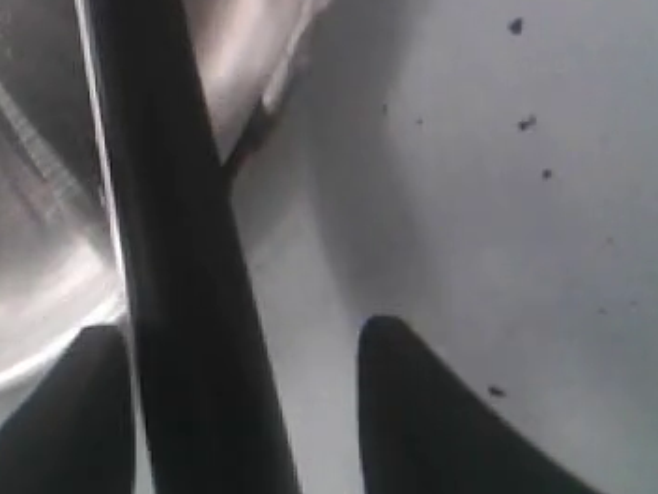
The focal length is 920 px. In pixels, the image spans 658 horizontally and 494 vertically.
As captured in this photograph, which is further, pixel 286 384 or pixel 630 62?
pixel 286 384

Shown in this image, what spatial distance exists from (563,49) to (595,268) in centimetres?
3.0

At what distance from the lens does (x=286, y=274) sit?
15.3 centimetres

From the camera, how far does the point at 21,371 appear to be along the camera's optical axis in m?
0.178

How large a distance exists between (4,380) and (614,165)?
0.121m

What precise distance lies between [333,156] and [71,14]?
2.27 inches

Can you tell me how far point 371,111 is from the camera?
0.141 m

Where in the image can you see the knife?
(169, 216)

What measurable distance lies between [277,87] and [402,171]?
2.4 centimetres

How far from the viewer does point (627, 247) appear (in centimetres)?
13.0

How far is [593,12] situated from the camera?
0.126 m

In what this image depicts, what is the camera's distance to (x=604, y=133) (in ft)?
0.420

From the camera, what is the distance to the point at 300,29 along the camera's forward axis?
0.465ft

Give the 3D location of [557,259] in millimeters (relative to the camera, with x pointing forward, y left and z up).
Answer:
(134, -31, -1)

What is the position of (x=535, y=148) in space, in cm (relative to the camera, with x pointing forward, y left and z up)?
(13.2, -2.9, 1.4)

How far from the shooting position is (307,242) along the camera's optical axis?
5.91 inches
